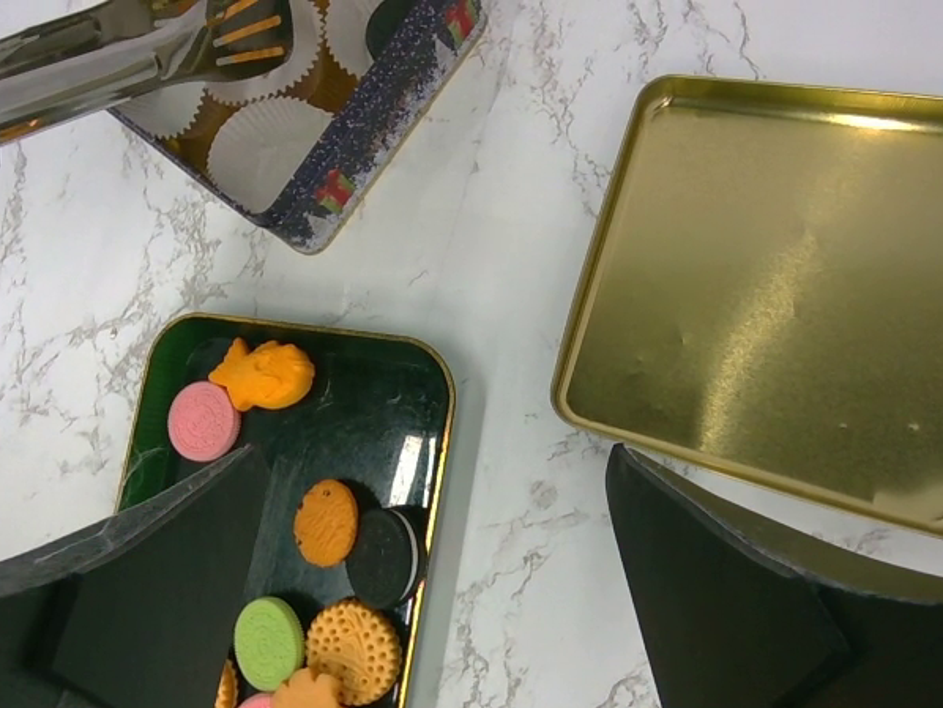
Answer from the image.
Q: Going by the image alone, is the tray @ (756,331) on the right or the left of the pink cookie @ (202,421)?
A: Right.
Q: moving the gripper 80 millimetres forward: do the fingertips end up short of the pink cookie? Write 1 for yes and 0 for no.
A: 1
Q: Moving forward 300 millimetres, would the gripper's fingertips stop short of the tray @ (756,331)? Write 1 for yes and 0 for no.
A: 0
